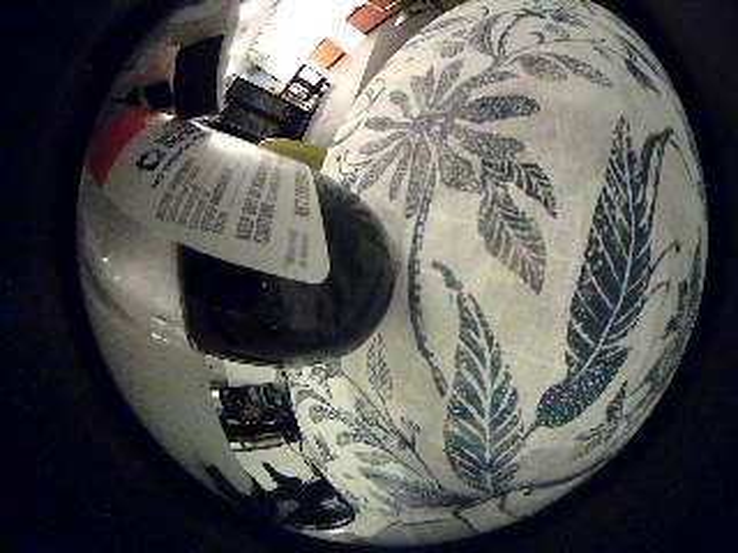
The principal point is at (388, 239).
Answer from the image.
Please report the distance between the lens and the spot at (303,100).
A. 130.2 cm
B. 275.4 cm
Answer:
B
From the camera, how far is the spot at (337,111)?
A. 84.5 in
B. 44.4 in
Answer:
A
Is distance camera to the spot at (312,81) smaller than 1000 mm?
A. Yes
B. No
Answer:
B
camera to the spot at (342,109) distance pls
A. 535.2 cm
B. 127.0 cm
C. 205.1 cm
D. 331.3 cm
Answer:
C
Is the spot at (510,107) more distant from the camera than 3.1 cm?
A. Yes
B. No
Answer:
A
